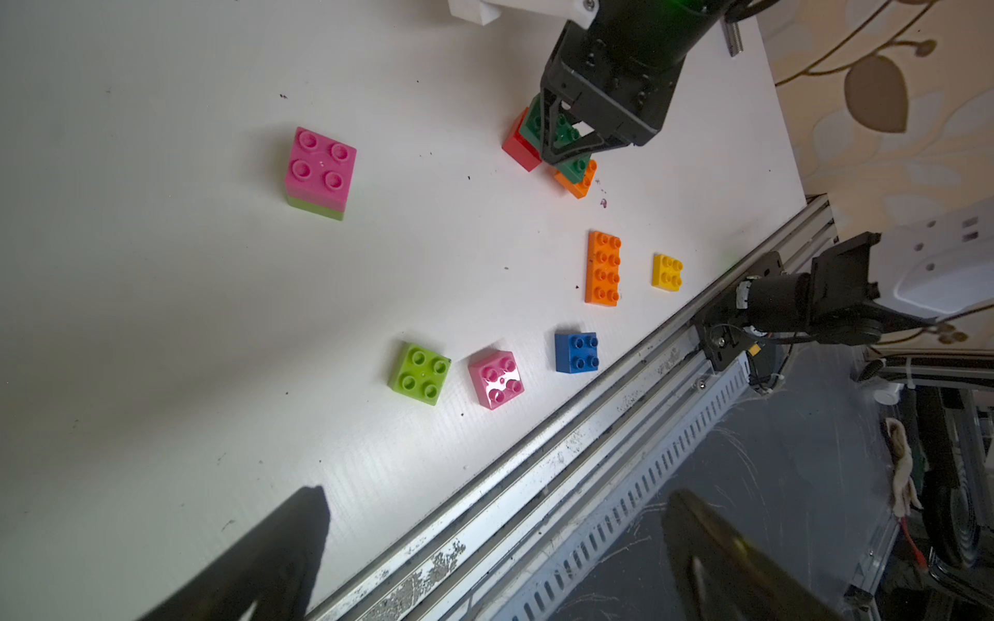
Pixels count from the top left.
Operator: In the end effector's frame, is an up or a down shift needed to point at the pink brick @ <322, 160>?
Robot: up
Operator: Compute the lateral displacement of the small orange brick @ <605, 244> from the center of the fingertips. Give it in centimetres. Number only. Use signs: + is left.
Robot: -10.5
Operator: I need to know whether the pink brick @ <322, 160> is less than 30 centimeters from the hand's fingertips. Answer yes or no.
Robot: yes
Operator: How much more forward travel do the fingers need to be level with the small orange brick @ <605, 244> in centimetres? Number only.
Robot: 25.1
